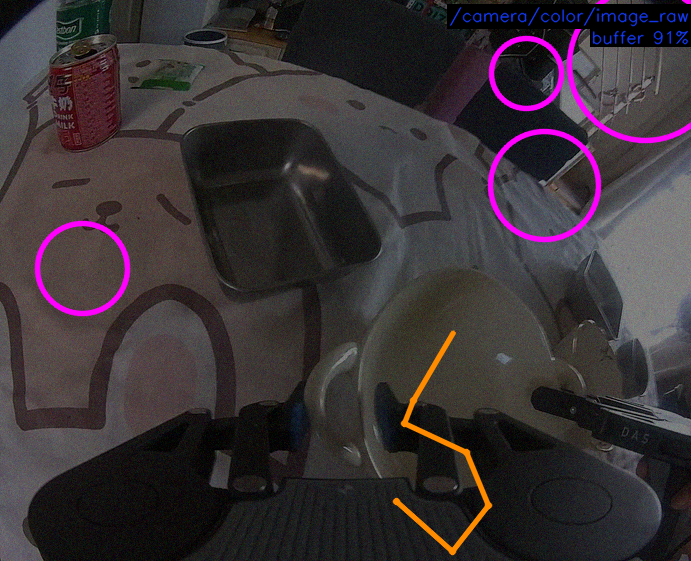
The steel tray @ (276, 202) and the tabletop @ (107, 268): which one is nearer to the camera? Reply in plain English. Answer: The nearer one is the tabletop.
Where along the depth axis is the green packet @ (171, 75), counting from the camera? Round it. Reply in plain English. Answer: It's about 0.24 m away.
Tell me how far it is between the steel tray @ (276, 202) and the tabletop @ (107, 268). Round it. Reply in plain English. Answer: Approximately 0.13 m.
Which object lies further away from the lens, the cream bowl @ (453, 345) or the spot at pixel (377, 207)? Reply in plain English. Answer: The spot at pixel (377, 207) is more distant.
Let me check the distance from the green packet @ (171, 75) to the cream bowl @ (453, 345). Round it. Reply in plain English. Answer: roughly 0.39 m
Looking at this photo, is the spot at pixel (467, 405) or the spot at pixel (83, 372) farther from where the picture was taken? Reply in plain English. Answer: The spot at pixel (467, 405), by depth.
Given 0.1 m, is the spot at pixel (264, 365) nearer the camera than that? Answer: no
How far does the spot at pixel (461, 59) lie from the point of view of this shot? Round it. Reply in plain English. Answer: Roughly 1.27 m.
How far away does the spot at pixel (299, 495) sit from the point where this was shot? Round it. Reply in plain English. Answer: I'd estimate 0.06 m.
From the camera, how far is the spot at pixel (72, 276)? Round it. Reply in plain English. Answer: The depth is 0.15 m.
